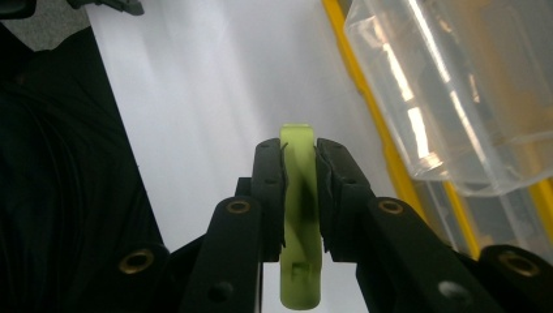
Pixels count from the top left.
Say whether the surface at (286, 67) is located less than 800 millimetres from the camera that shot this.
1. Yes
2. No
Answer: 1
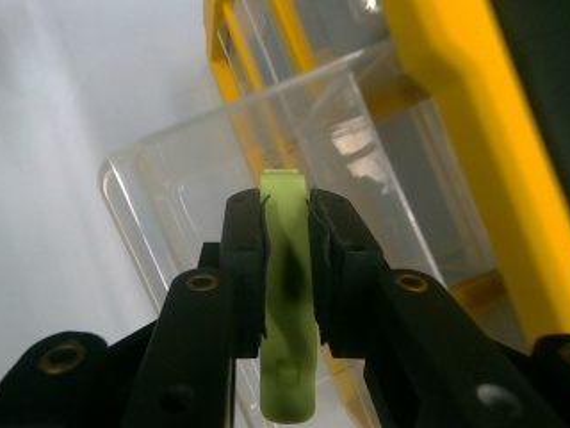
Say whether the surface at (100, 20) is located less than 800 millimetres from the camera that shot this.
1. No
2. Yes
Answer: 2
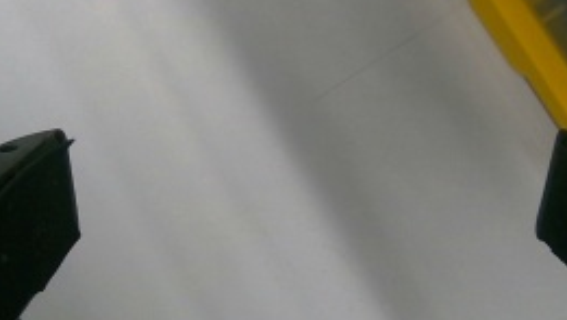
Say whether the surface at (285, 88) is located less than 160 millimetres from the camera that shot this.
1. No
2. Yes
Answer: 1
